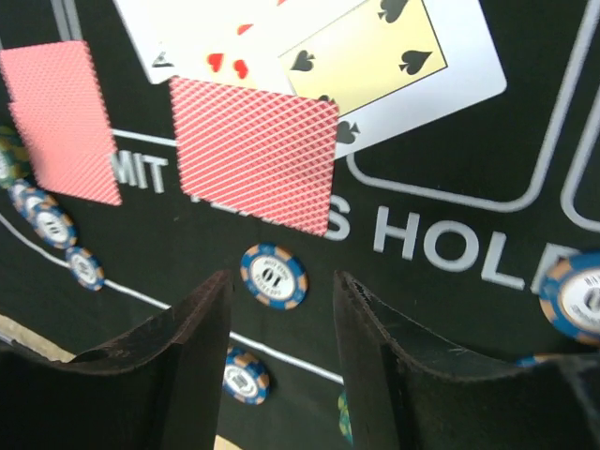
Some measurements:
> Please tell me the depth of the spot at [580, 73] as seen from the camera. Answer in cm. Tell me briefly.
In this image, the depth of the spot at [580, 73] is roughly 12.6 centimeters.
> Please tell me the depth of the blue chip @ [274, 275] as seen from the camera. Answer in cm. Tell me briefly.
In this image, the depth of the blue chip @ [274, 275] is roughly 21.9 centimeters.
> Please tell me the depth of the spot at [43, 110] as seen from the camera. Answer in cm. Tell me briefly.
In this image, the depth of the spot at [43, 110] is roughly 25.3 centimeters.
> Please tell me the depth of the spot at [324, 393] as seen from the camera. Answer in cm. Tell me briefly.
In this image, the depth of the spot at [324, 393] is roughly 24.9 centimeters.
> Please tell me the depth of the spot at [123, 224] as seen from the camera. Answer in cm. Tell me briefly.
In this image, the depth of the spot at [123, 224] is roughly 26.8 centimeters.
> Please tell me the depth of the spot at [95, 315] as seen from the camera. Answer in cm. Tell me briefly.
In this image, the depth of the spot at [95, 315] is roughly 34.7 centimeters.
